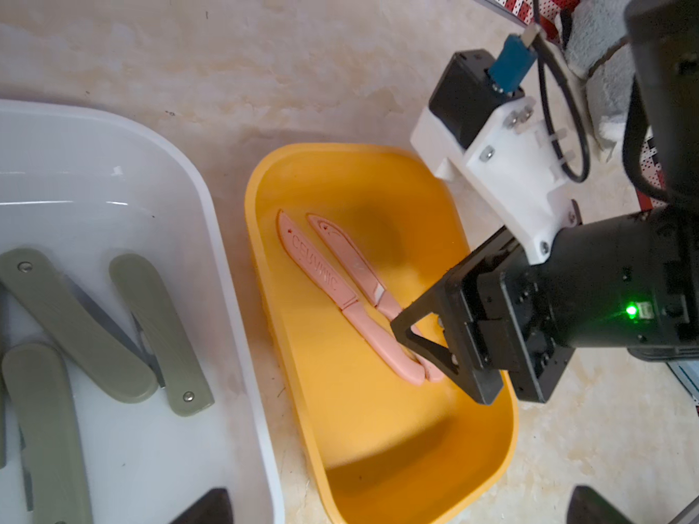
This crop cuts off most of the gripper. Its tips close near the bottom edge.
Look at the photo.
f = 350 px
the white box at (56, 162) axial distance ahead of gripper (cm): 14
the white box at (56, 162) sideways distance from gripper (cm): left by 18
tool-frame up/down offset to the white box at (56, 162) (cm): up by 7
